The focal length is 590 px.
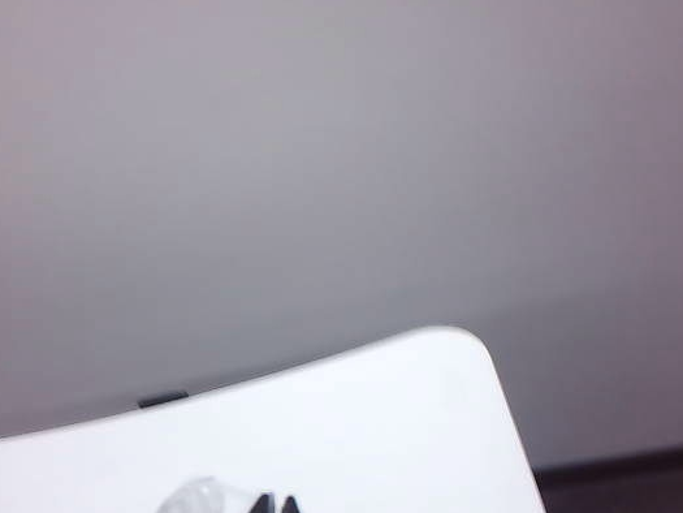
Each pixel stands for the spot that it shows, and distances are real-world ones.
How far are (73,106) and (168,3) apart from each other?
0.18 m

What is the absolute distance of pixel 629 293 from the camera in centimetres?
89.1

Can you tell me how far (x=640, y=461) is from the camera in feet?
3.77

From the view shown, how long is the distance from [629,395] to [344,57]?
2.398 ft

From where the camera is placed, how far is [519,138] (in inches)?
30.13

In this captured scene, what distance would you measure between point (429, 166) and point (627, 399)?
0.56 metres

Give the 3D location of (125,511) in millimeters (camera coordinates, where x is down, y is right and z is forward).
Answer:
(193, -164, 442)

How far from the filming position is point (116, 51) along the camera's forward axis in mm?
705

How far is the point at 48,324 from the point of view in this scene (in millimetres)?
902

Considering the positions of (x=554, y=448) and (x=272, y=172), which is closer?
(x=272, y=172)

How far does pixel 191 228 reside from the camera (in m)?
0.82

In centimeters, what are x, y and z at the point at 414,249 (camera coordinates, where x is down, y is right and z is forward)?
(-1.0, 10.4, 84.7)

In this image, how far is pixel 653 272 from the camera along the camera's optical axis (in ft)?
2.86

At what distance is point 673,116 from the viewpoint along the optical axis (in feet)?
2.47

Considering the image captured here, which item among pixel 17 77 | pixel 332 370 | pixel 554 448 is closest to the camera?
pixel 332 370

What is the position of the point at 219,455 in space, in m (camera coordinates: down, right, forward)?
(0.158, -0.098, 0.467)

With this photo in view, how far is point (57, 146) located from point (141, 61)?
0.531ft

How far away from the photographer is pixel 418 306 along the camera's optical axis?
0.90 meters

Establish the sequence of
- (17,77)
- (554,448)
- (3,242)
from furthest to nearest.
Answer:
(554,448), (3,242), (17,77)

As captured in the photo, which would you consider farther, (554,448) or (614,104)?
(554,448)

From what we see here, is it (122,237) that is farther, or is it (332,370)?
(122,237)

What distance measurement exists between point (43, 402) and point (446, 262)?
70.9cm

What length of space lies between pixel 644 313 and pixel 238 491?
72.5 cm
